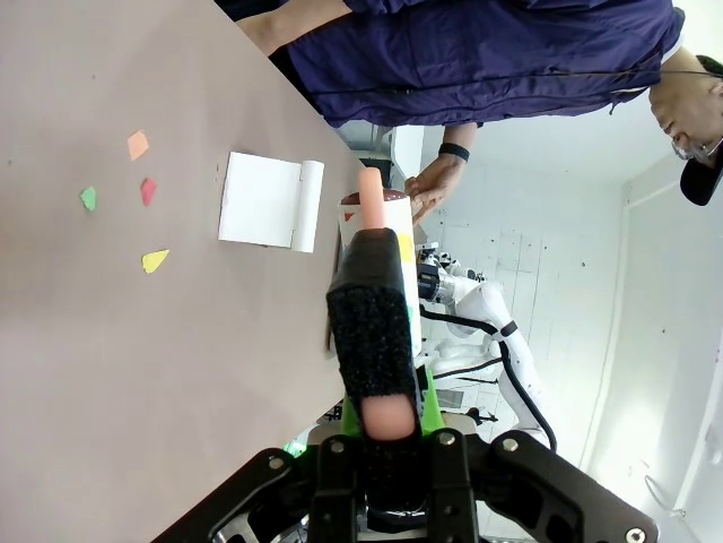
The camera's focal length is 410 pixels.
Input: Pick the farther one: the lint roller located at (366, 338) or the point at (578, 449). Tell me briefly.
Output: The point at (578, 449) is the farther one.
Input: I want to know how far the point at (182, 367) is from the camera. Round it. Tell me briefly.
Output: Approximately 0.41 m.
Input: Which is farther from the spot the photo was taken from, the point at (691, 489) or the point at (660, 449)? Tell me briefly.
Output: The point at (660, 449) sits farther back.
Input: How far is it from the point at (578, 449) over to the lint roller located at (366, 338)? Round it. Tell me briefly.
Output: I get 4.30 m.
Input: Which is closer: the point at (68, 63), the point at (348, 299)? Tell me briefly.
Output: I'd say the point at (348, 299).
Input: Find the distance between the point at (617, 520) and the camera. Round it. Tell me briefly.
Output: That's 0.07 m.
